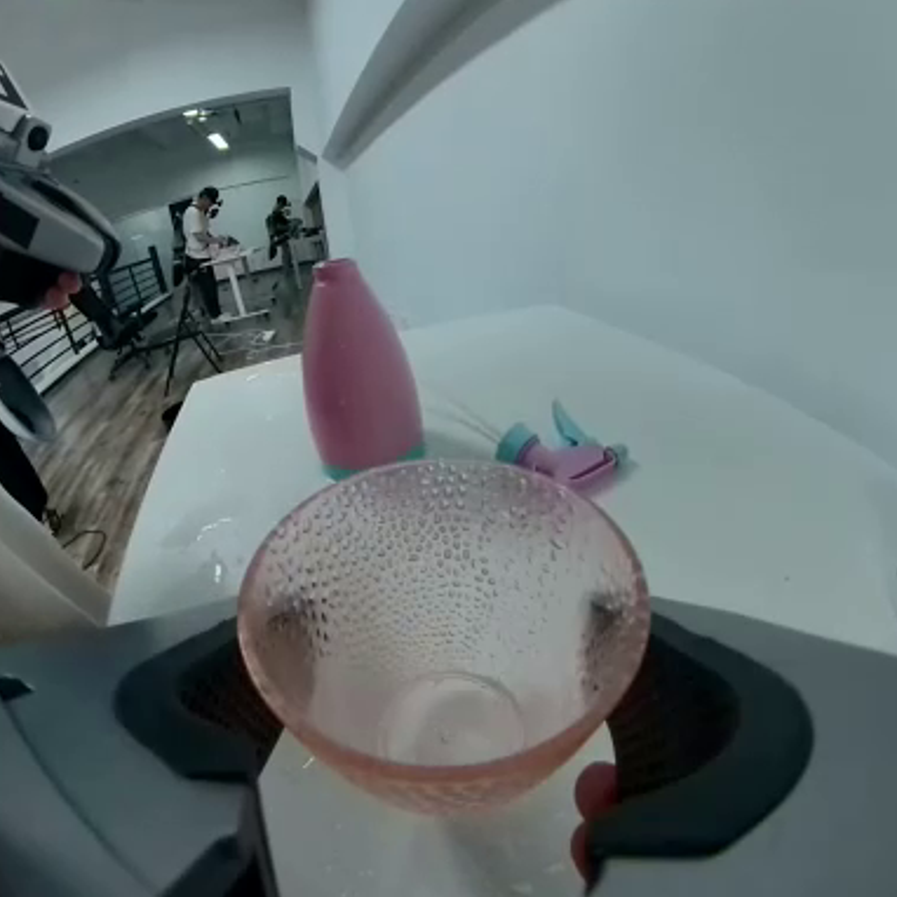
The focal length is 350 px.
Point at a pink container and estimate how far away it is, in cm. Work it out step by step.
Position in the image: (355, 372)
Endpoints: (303, 377), (403, 352)
Span in the image = sqrt((403 - 303)**2 + (377 - 352)**2) = 103 px
Real span ~ 6.8 cm
Distance = focal length * real span / span in the image = 350 * 6.8 / 103 = 23.1 cm
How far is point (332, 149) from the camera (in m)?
2.203
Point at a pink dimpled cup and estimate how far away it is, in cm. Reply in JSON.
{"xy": [444, 625], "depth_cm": 10.0}
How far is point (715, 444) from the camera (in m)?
0.259
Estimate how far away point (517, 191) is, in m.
0.708
